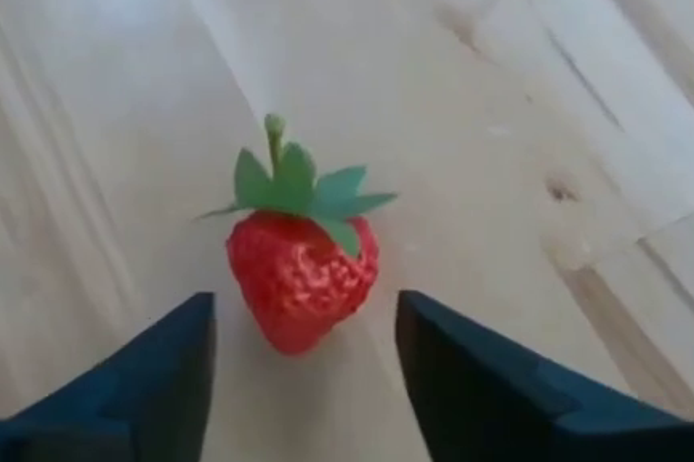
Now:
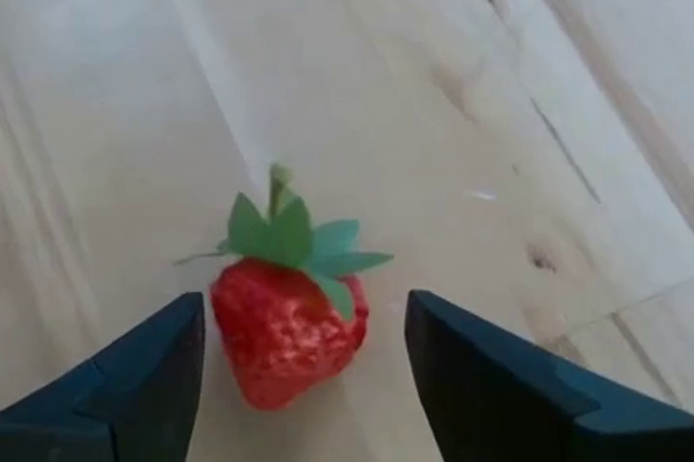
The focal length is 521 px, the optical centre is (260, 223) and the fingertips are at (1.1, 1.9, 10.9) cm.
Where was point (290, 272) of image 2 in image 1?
[298, 220]
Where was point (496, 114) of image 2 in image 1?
[507, 48]
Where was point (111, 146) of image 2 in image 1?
[131, 121]
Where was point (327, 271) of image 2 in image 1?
[333, 215]
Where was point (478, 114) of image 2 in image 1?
[489, 50]
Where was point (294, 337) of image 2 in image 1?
[304, 280]
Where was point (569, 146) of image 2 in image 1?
[586, 72]
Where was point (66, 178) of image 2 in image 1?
[94, 156]
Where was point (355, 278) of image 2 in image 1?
[361, 219]
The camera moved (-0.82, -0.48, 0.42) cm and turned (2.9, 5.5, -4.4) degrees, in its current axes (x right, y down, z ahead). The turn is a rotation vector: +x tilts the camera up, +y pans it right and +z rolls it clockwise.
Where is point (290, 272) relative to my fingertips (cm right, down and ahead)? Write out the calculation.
In image 1: (298, 220)
Lens distortion: small
Corrected for the turn = (298, 220) rotated by (-2.9, -5.5, 4.4) degrees = (247, 247)
Parallax in x = 247 - 290 = -43 px
Pixels from centre = 247 - 260 = -13 px
Depth = (focal length × move right - pixels from centre × move ahead) / parallax = (521 × (-0.82) - (-13) × 0.42) / (-43) = (-427.22 - (-5.46)) / (-43) = -421.76 / (-43) = 9.8 cm
Right of the camera = (x - centre x) × depth / focal length = (290 - 260) × 9.8 / 521 = 0.6 cm
Down from the camera = (y - centre y) × depth / focal length = (272 - 223) × 9.8 / 521 = 0.9 cm
From the fingertips = (right, down, depth) - fingertips = (0.6, 0.9, 9.8) - (1.1, 1.9, 10.9) = (-0.5, -1.0, -1.1) cm
Would the fingertips close on that exact spot? maybe
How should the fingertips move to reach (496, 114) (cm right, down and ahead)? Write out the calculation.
In image 1: (507, 48)
Lens distortion: small
Corrected for the turn = (507, 48) rotated by (-2.9, -5.5, 4.4) degrees = (456, 100)
Parallax in x = 456 - 496 = -40 px
Pixels from centre = 456 - 260 = 196 px
Depth = (focal length × move right - pixels from centre × move ahead) / parallax = (521 × (-0.82) - 196 × 0.42) / (-40) = (-427.22 - 82.32) / (-40) = -509.54 / (-40) = 12.7 cm
Right of the camera = (x - centre x) × depth / focal length = (496 - 260) × 12.7 / 521 = 5.8 cm
Down from the camera = (y - centre y) × depth / focal length = (114 - 223) × 12.7 / 521 = -2.7 cm
From the fingertips = (right, down, depth) - fingertips = (5.8, -2.7, 12.7) - (1.1, 1.9, 10.9) = (4.7, -4.6, 1.8) cm
Would the fingertips close on that exact spot? no
